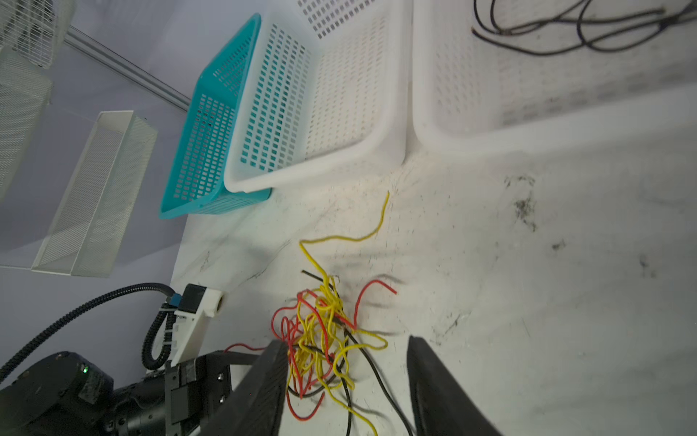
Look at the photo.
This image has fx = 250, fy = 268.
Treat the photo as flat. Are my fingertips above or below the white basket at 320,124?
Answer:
In the photo, the fingertips are below the white basket at 320,124.
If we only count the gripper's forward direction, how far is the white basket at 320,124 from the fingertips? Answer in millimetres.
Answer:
362mm ahead.
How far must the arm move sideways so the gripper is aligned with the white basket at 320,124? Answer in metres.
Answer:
Around 0.034m to the left.
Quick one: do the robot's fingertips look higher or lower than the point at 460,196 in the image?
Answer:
In the image, the robot's fingertips appear lower than the point at 460,196.
